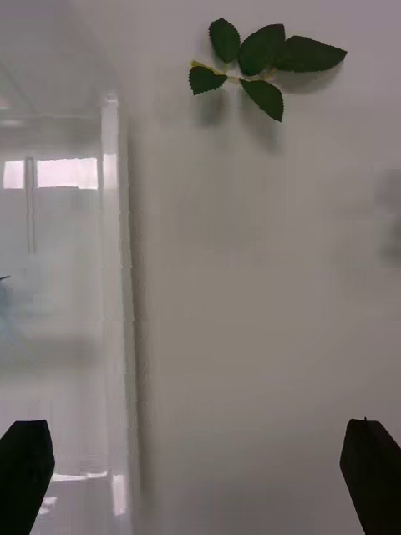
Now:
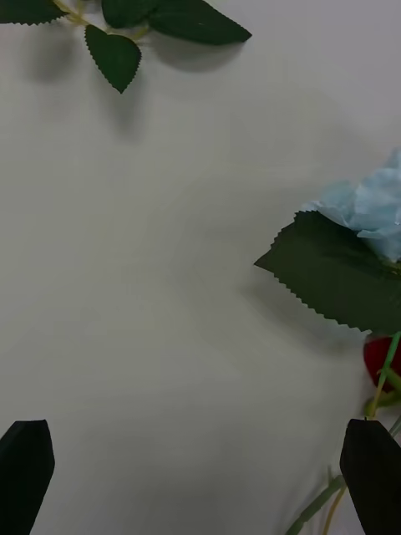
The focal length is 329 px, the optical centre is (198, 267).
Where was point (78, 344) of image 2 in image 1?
[269, 312]
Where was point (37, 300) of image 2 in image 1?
[235, 283]
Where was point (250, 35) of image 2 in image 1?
[346, 53]
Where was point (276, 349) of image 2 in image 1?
out of view
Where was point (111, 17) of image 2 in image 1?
[248, 70]
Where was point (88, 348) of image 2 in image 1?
[276, 313]
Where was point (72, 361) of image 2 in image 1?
[266, 325]
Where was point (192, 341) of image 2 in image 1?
[350, 298]
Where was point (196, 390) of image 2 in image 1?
[361, 337]
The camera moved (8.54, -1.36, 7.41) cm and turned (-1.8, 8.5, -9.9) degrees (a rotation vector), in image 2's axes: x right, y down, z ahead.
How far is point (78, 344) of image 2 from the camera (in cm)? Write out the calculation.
Same point in image 1: (269, 312)
Lens distortion: small
Without the rotation = (269, 312) rotated by (1.8, -8.5, 9.9) degrees = (212, 308)
Shift in x = 212 - 78 = 134 px
Pixels from centre = 212 - 198 = 14 px
Depth = (focal length * move right - pixels from centre * move ahead) / shift = (329 * 8.54 - 14 * 7.41) / 134 = (2809.66 - 103.74) / 134 = 2705.92 / 134 = 20.2 cm
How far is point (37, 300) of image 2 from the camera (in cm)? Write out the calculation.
Same point in image 1: (235, 283)
Lens distortion: small
Without the rotation = (235, 283) rotated by (1.8, -8.5, 9.9) degrees = (184, 275)
Shift in x = 184 - 37 = 147 px
Pixels from centre = 184 - 198 = -14 px
Depth = (focal length * move right - pixels from centre * move ahead) / shift = (329 * 8.54 - (-14) * 7.41) / 147 = (2809.66 - (-103.74)) / 147 = 2913.4 / 147 = 19.8 cm
